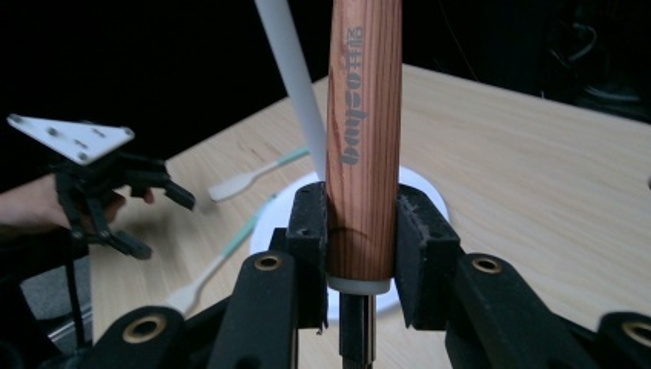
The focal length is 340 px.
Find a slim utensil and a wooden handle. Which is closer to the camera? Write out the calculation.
Slim utensil: at (223, 191), depth: about 46.2 cm
Wooden handle: at (364, 86), depth: about 8.5 cm
Depths: 8.5 < 46.2
Closer: wooden handle
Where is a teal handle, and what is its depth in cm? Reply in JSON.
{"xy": [292, 156], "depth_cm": 48.8}
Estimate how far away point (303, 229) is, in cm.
7.2
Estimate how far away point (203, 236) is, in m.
0.406
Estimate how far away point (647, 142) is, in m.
0.346
